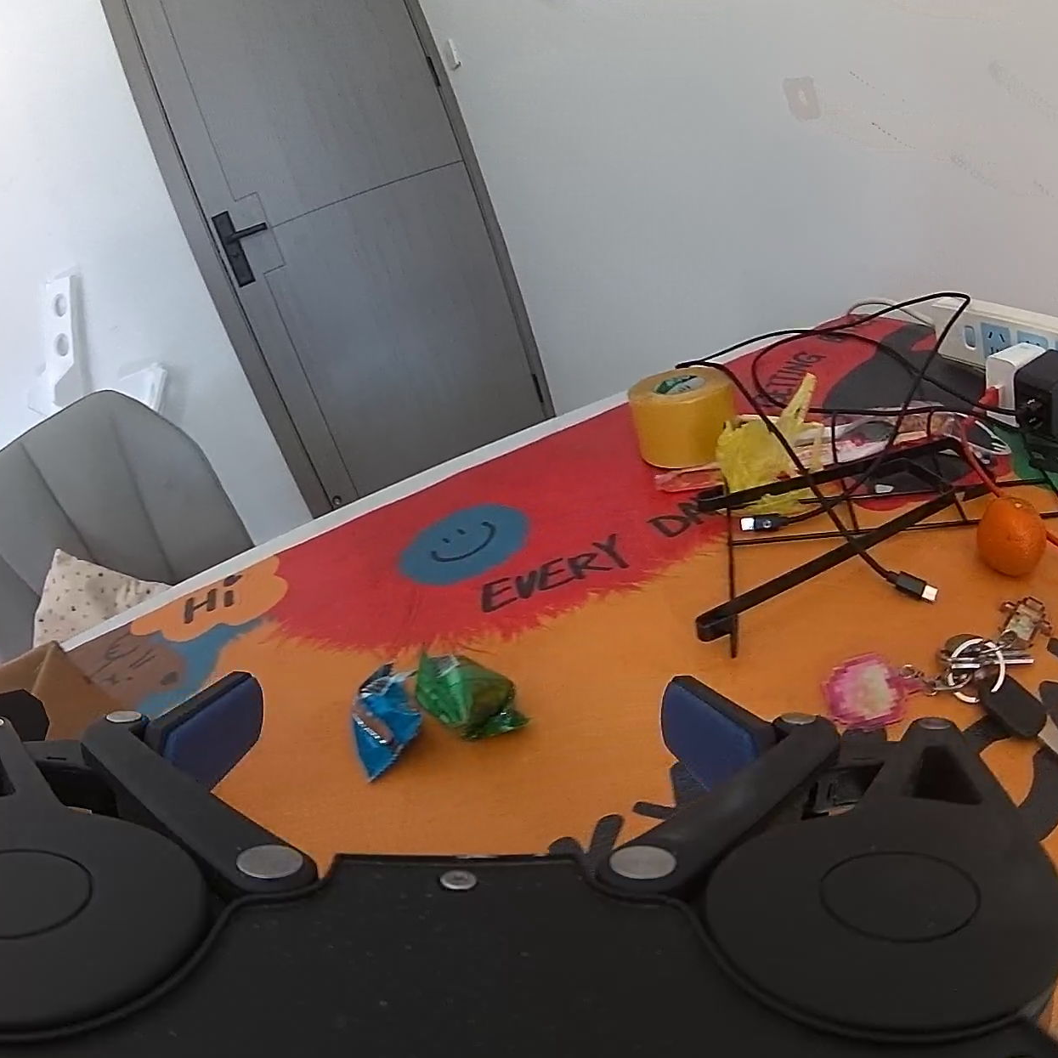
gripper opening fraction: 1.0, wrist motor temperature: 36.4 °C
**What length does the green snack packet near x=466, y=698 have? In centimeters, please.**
5.7 centimetres

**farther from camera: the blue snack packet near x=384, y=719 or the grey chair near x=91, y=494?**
The grey chair

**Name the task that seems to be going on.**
Picking up or sorting tabletop items

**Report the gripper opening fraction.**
1.0

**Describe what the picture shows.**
A black gripper with blue finger pads faces a brightly painted table holding blue and green wrapped items, a yellow tape roll, a black metal frame, cables, keys and an orange fruit, with a grey chair and a grey door behind.

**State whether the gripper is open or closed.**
Open

